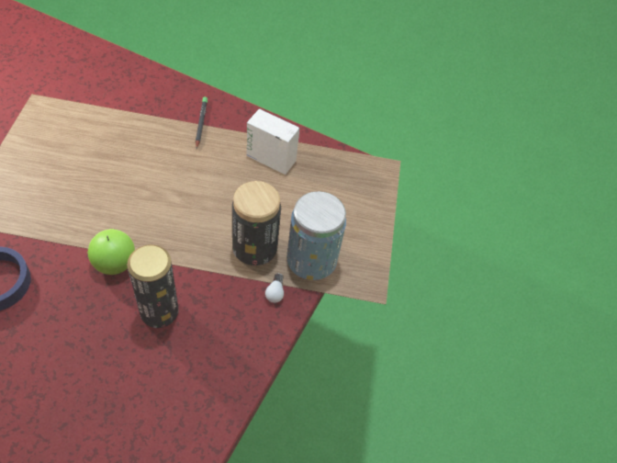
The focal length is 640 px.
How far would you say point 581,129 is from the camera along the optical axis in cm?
215.0

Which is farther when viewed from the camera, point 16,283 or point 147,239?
point 147,239

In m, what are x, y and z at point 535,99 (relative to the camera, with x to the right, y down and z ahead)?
(0.785, -0.455, 2.214)

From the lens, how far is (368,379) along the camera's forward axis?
1568 millimetres

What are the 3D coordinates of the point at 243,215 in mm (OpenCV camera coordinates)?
(-87, -21, 856)

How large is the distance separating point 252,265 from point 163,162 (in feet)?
0.816

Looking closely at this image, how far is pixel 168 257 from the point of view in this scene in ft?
2.601

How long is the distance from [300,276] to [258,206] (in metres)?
0.140

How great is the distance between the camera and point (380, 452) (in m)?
1.470

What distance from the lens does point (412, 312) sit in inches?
66.42

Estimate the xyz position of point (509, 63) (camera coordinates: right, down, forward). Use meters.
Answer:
(0.724, -0.605, 2.313)

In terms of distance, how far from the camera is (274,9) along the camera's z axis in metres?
2.373

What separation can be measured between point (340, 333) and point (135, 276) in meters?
0.928

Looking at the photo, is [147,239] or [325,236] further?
[147,239]

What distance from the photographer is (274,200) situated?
2.851 ft

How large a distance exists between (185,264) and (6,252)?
0.817ft

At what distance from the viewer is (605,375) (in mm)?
1634

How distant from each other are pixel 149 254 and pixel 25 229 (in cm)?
27.9

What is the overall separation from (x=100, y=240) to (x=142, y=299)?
0.418ft

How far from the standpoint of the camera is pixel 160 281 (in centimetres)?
78.5
